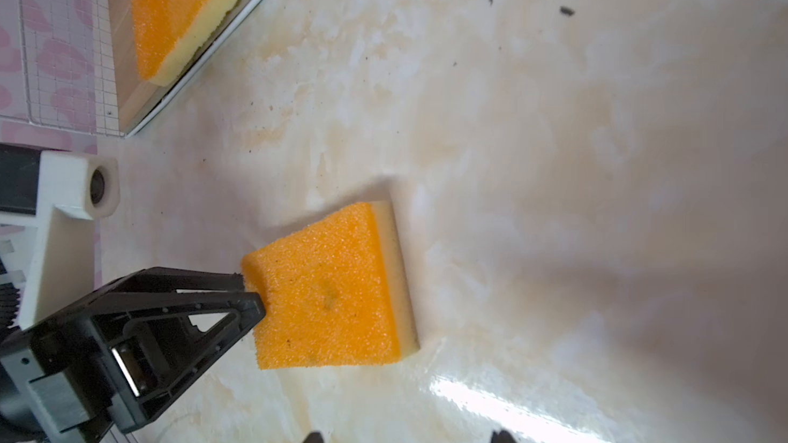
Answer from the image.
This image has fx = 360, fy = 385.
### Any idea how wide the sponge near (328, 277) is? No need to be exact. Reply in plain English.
The width of the sponge near (328, 277) is 7 cm.

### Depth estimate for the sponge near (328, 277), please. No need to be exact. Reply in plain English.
The distance from the camera to the sponge near (328, 277) is 18 cm.

